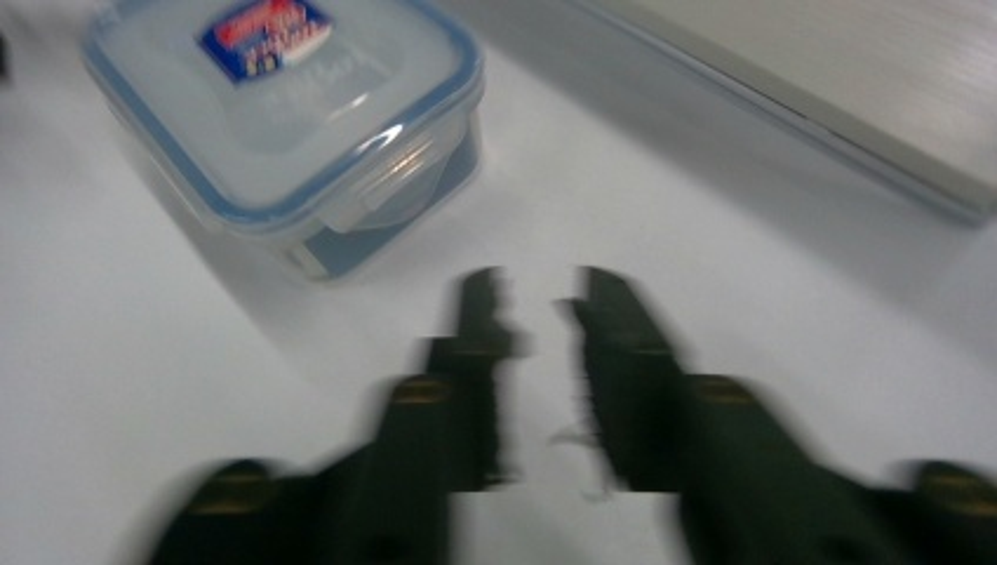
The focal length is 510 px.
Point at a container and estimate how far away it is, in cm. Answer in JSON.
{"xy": [295, 102], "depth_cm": 14.5}
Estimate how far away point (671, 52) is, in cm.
20.5
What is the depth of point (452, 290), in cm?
17.3
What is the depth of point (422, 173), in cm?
15.0
